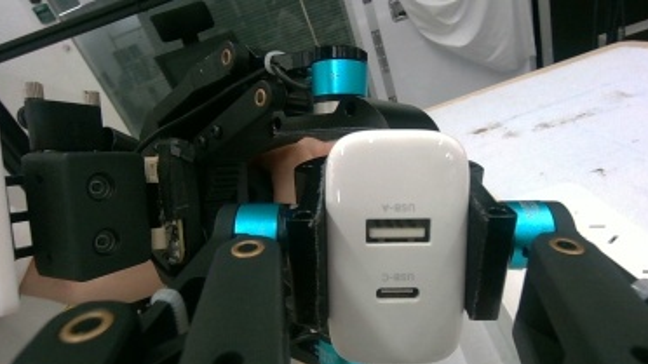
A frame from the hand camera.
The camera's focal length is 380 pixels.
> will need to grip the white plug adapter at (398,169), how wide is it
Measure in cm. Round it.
3
